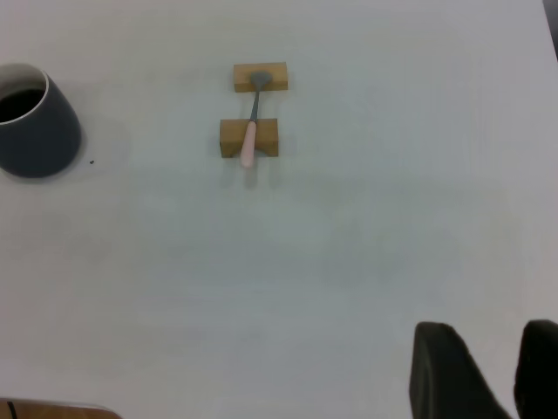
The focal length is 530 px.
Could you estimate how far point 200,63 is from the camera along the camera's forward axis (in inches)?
24.18

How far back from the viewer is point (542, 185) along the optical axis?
0.537m

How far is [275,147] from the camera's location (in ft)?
1.791

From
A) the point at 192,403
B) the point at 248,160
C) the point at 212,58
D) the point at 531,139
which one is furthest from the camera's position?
the point at 212,58

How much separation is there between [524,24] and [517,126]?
0.514 feet

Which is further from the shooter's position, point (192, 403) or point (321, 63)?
point (321, 63)

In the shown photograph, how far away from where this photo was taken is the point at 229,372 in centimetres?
45.4

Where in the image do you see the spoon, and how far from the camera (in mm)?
(250,133), 528 mm

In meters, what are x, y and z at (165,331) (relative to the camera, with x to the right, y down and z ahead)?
(-0.096, 0.104, 0.470)

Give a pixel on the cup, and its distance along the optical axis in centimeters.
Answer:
(35, 131), 49.5 centimeters

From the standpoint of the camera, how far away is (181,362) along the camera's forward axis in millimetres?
458

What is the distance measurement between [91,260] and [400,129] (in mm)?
342

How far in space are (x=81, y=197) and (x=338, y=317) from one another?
0.916ft

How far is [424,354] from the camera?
0.345ft

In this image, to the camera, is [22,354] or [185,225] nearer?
[22,354]

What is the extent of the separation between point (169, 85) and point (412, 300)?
1.148 ft

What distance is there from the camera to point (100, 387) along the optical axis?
0.449 m

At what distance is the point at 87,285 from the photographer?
1.610 feet

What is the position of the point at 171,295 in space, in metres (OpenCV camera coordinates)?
(-0.094, 0.074, 0.485)
